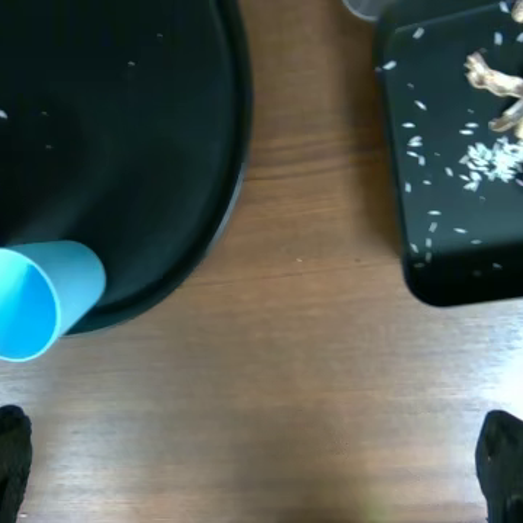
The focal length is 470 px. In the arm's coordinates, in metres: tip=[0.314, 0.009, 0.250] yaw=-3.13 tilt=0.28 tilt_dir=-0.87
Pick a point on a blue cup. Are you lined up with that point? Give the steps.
Blue cup: pixel (31, 285)
Where the gripper would land: (316, 234)
Error right in the picture ≈ -0.214 m
Error up in the picture ≈ -0.043 m
Picture right, in the arm's axes = (cos(yaw), sin(yaw)) = (cos(-3.13), sin(-3.13)) = (-1.000, -0.012)
Picture up, in the arm's axes = (-sin(yaw), cos(yaw)) = (0.012, -1.000)
Move = error right * picture right + error up * picture up = -0.214 * (-1.000, -0.012) + (-0.043) * (0.012, -1.000) = (0.213, 0.046) m
New position = tip + move = (0.314, 0.009) + (0.213, 0.046) = (0.527, 0.055) m
Distance to move = sqrt(0.213^2 + 0.046^2) = 0.218 m
Lined up (within 0.02 m)? 0.218 >= 0.02, so no
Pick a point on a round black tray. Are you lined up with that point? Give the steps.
Round black tray: pixel (105, 167)
Where the gripper would land: (316, 234)
Error right in the picture ≈ -0.160 m
Error up in the picture ≈ 0.046 m
Picture right, in the arm's axes = (cos(yaw), sin(yaw)) = (cos(-3.13), sin(-3.13)) = (-1.000, -0.012)
Picture up, in the arm's axes = (-sin(yaw), cos(yaw)) = (0.012, -1.000)
Move = error right * picture right + error up * picture up = -0.160 * (-1.000, -0.012) + 0.046 * (0.012, -1.000) = (0.161, -0.044) m
New position = tip + move = (0.314, 0.009) + (0.161, -0.044) = (0.475, -0.035) m
Distance to move = sqrt(0.161^2 + (-0.044)^2) = 0.167 m
Lined up (within 0.02 m)? 0.167 >= 0.02, so no
